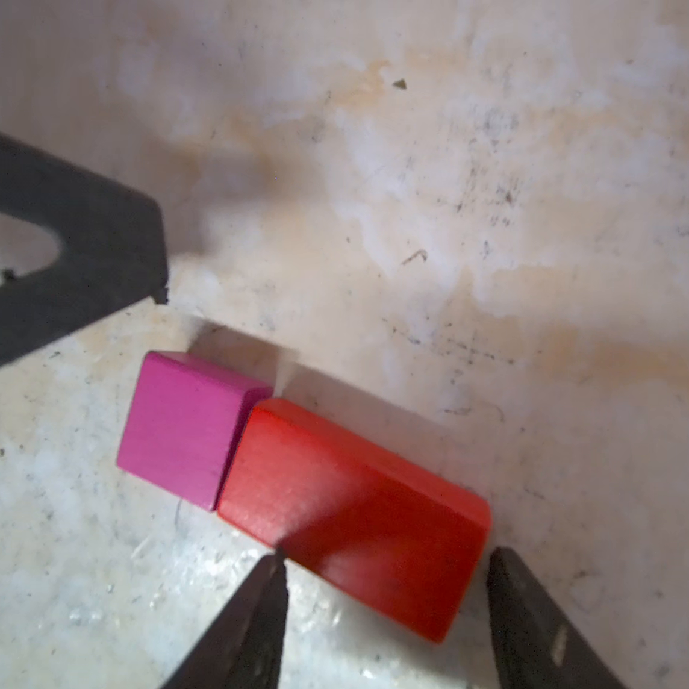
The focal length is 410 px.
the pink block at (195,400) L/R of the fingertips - Left.
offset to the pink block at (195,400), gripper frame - Left: 47 mm, up: 33 mm, forward: 24 mm.
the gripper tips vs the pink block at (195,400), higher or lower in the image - Lower.
